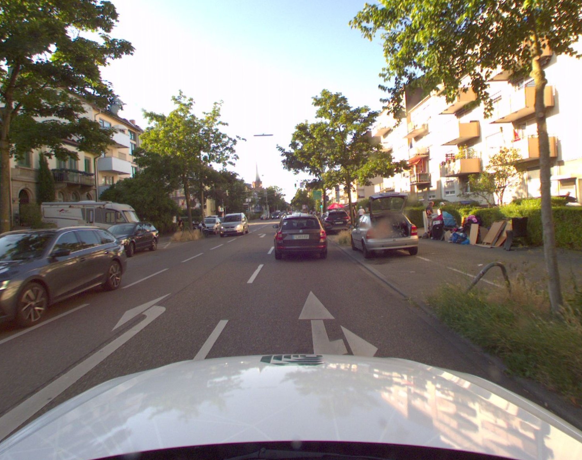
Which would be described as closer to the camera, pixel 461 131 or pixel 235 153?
pixel 235 153

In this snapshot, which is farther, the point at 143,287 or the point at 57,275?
the point at 143,287

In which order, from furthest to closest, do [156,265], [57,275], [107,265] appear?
[156,265]
[107,265]
[57,275]

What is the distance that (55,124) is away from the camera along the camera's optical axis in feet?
37.7

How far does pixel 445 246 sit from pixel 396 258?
3014mm

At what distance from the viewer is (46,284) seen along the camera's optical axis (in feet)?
20.1

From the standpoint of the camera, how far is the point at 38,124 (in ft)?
41.2

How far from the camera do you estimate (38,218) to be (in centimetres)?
2452

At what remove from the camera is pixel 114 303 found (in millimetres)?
6936

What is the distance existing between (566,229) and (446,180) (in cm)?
2710

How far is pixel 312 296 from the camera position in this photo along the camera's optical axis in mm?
6922

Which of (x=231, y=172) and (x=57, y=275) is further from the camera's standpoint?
(x=231, y=172)

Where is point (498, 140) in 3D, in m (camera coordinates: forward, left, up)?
(26.46, -14.48, 6.23)

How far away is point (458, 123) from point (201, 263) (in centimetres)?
2456

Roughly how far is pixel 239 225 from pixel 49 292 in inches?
880

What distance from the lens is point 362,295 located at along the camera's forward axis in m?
6.90

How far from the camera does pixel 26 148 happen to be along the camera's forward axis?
35.1ft

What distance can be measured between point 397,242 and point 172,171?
53.3 feet

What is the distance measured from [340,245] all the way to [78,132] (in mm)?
10855

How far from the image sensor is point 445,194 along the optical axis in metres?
36.2

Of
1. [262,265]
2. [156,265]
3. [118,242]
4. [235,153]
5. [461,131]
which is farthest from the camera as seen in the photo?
[461,131]

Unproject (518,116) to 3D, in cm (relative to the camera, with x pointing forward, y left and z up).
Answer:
(2310, -1395, 689)

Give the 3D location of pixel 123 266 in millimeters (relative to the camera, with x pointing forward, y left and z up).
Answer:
(8832, 3901, -828)
